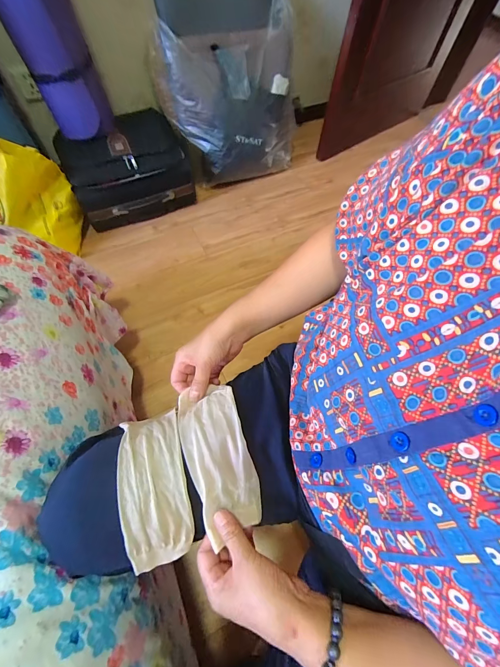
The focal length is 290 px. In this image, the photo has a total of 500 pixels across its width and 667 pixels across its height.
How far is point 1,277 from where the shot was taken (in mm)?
474

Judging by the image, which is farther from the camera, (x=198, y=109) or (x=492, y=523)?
(x=198, y=109)

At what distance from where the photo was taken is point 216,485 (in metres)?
0.316

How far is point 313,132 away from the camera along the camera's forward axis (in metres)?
1.554

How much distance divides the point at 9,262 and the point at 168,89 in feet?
3.210

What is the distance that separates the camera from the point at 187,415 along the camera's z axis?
36.4 centimetres

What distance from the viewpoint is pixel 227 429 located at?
0.339 m

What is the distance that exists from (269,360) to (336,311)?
0.166 metres

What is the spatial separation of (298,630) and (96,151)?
1.295m

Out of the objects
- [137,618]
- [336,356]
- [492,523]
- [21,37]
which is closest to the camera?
[492,523]

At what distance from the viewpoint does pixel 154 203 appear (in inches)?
44.50

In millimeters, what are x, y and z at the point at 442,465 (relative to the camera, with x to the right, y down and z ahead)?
(120, 83, 182)

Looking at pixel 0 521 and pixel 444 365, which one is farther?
pixel 0 521

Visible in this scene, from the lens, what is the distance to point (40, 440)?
0.386 meters

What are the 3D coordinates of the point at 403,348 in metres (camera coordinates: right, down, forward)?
(0.110, 0.011, 0.208)

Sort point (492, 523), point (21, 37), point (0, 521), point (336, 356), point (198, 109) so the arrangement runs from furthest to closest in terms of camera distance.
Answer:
1. point (198, 109)
2. point (21, 37)
3. point (0, 521)
4. point (336, 356)
5. point (492, 523)

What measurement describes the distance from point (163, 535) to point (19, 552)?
0.510 feet

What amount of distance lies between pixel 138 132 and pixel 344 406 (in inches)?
48.24

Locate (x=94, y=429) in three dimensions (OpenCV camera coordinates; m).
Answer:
(-0.254, 0.157, 0.475)

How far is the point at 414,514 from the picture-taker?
0.638 feet

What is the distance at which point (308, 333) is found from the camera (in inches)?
16.09

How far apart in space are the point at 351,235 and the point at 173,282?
0.816 m

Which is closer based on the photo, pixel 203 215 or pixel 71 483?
pixel 71 483
